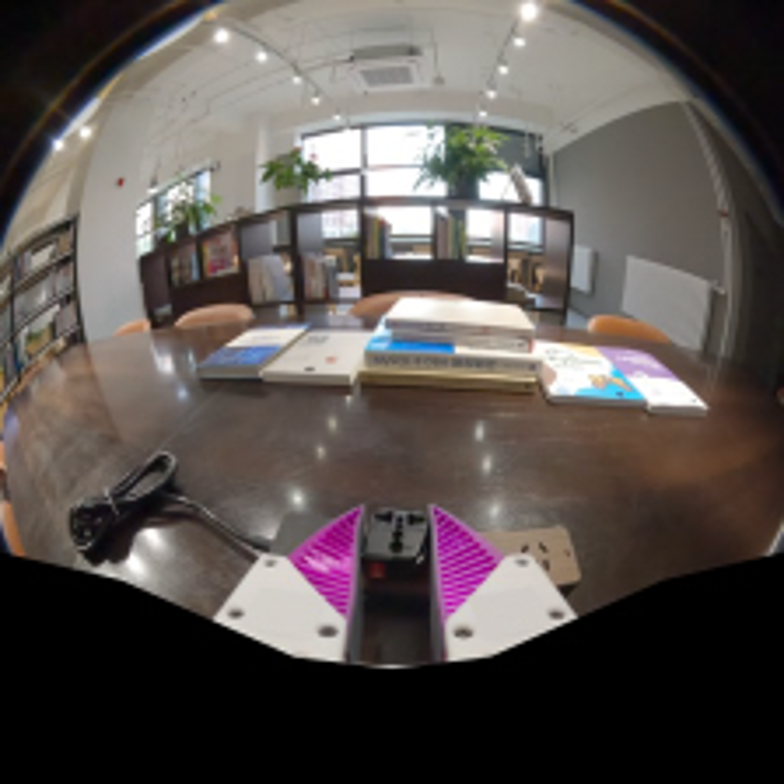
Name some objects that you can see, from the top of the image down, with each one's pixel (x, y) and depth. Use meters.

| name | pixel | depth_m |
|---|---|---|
| green potted plant | [463, 155] | 1.276 |
| green potted plant | [292, 173] | 1.554 |
| green potted plant | [190, 215] | 1.591 |
| white radiator | [582, 274] | 3.909 |
| orange chair | [376, 306] | 0.864 |
| orange chair | [215, 313] | 0.976 |
| book | [407, 313] | 0.486 |
| orange chair | [603, 323] | 0.794 |
| book | [519, 344] | 0.441 |
| book | [257, 348] | 0.552 |
| book | [383, 351] | 0.451 |
| book | [323, 355] | 0.535 |
| book | [572, 372] | 0.470 |
| book | [369, 376] | 0.463 |

